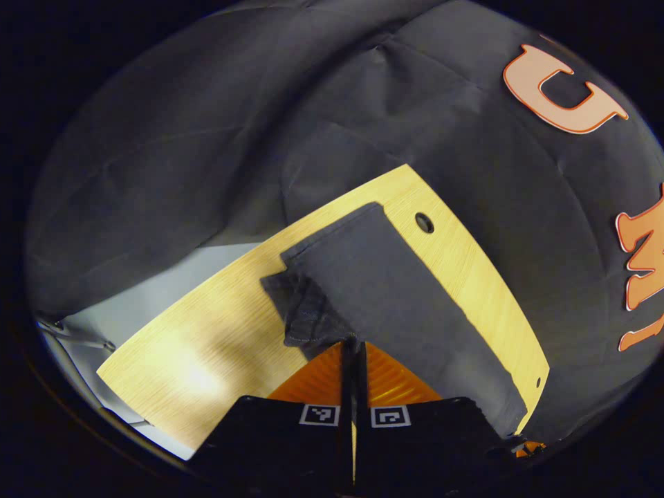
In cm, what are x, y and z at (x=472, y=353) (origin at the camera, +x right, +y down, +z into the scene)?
(27.0, 23.5, 32.5)

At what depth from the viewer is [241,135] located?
0.46 meters

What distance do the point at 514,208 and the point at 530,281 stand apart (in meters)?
0.26

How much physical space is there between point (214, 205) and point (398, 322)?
688mm

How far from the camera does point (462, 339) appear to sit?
33.6 centimetres

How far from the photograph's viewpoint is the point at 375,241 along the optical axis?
363 millimetres

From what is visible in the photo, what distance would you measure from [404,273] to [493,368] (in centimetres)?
34.1

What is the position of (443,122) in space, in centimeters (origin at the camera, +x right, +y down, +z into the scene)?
(27.2, -37.0, 42.3)

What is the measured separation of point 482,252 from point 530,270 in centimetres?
16.9

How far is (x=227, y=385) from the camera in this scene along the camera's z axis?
0.18 meters

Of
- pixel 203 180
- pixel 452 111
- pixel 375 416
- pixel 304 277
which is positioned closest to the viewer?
pixel 375 416

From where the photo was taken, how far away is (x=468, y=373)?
11.69 inches

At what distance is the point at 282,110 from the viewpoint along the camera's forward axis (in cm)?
45.9

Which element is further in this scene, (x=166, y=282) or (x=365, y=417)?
(x=166, y=282)

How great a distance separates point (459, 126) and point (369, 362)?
0.59 metres

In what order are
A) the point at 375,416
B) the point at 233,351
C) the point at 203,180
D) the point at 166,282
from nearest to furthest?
the point at 375,416 → the point at 233,351 → the point at 203,180 → the point at 166,282

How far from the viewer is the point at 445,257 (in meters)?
0.44

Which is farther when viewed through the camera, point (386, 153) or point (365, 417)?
point (386, 153)

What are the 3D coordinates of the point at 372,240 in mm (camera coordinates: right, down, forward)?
(67, -16, 361)

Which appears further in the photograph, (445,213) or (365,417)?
(445,213)

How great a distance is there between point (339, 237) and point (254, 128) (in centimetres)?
41.8

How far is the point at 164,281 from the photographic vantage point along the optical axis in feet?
2.47

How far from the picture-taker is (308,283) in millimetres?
277
